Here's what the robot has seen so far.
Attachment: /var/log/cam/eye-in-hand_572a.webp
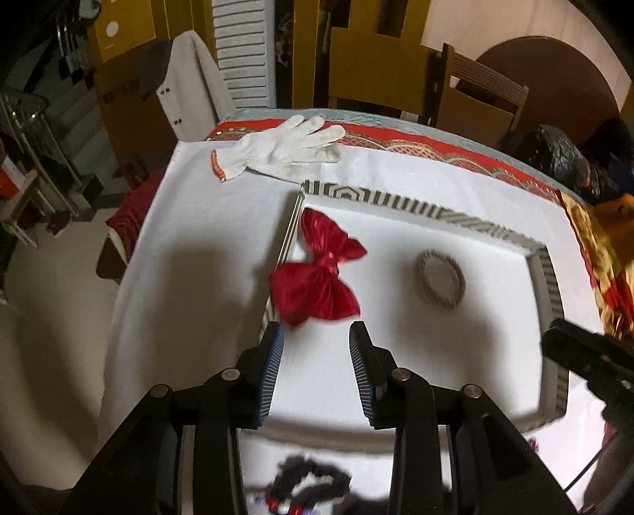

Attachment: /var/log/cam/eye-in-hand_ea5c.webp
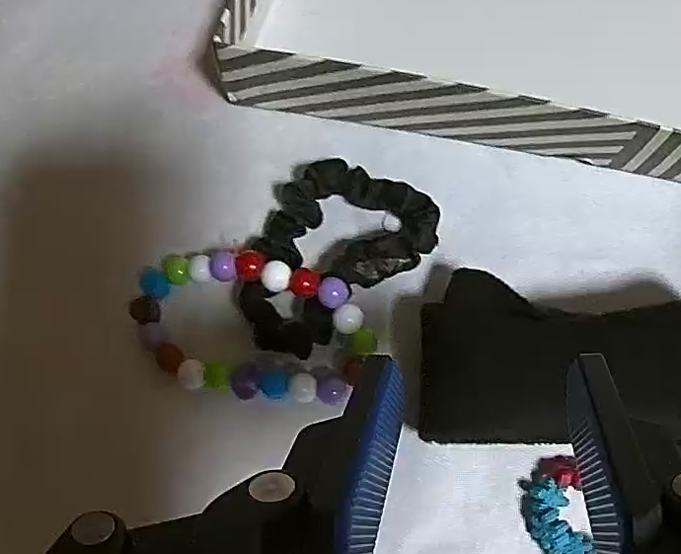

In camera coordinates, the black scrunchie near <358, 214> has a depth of 8 in.
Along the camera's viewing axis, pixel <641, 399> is 6 in out.
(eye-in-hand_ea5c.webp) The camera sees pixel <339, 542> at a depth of 3 in.
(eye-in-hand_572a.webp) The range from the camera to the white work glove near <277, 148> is 12 in.
